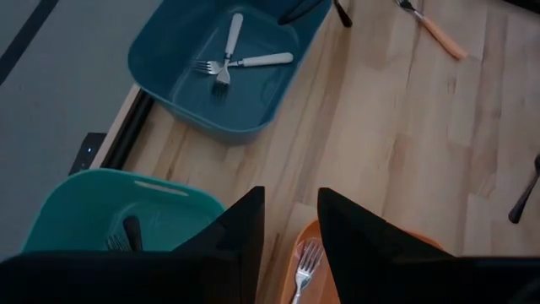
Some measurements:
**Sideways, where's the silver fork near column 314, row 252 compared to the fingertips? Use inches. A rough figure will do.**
right: 2 in

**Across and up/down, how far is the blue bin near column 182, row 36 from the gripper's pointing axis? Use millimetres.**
left: 151 mm / up: 84 mm

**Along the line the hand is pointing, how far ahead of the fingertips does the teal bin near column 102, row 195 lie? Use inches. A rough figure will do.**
7 in

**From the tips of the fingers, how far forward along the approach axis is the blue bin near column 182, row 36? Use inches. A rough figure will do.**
14 in

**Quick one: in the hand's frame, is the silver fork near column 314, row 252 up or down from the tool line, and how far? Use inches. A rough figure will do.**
down: 8 in

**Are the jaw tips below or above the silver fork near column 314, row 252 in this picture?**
above

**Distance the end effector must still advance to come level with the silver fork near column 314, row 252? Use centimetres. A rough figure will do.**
22 cm

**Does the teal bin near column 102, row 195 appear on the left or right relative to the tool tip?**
left

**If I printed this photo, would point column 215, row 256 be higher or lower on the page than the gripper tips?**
lower

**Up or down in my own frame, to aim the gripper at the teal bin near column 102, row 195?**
down

